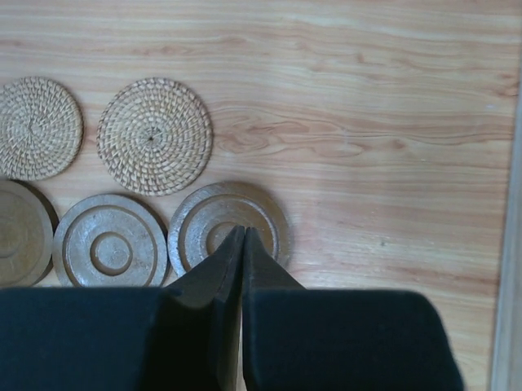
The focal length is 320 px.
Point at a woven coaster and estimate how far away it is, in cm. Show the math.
Position in the image: (155, 128)
Edge pixels: (154, 78), (154, 195)
Size in pixels = 195 − 78 = 117 px
Real size ≈ 10.7 cm
Distance = focal length × real size / size in pixels = 320 × 10.7 / 117 = 29.3 cm
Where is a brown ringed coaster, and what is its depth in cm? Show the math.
Position in the image: (109, 243)
Edge pixels: (54, 240), (165, 240)
Size in pixels = 165 − 54 = 111 px
Real size ≈ 10.6 cm
Distance = focal length × real size / size in pixels = 320 × 10.6 / 111 = 30.6 cm
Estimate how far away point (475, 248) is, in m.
0.275
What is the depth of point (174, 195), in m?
0.295
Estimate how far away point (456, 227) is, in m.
0.276
